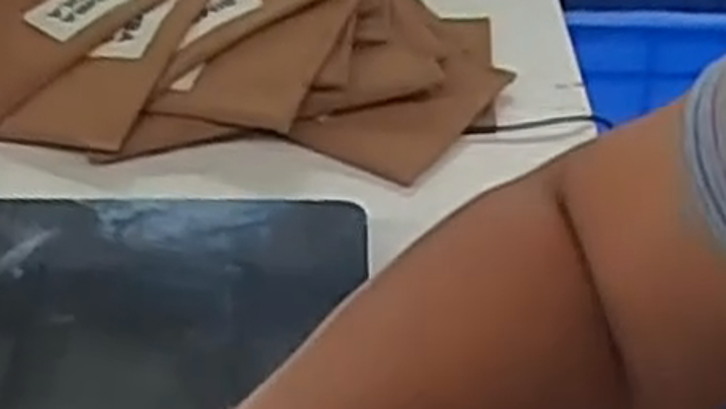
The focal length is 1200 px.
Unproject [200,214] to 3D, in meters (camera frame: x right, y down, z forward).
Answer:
(-0.069, 0.004, 0.509)

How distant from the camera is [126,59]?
1.979 ft

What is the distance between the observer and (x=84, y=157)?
0.567 meters

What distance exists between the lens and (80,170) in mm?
569

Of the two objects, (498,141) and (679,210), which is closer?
(679,210)

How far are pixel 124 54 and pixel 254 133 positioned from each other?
0.087m

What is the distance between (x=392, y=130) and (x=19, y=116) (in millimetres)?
183

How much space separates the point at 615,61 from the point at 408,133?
0.839 feet

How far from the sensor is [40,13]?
63.5 centimetres

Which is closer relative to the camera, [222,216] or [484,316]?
[484,316]

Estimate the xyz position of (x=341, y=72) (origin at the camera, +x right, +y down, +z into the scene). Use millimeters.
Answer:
(-11, -66, 596)

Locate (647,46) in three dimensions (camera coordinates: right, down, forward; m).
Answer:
(0.183, -0.102, 0.783)

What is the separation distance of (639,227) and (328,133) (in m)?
0.234

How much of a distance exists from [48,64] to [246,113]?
113 mm

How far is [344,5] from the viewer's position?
2.060 ft

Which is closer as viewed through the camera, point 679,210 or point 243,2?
point 679,210

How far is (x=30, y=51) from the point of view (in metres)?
0.610

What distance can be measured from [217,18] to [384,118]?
10.6cm

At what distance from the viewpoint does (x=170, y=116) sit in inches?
22.69

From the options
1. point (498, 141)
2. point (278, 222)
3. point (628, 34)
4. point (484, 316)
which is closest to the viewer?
point (484, 316)

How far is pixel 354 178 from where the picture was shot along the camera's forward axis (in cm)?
55.8

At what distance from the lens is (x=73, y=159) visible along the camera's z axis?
568 mm

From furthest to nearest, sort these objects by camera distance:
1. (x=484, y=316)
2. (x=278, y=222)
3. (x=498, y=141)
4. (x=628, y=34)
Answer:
(x=628, y=34) > (x=498, y=141) > (x=278, y=222) > (x=484, y=316)
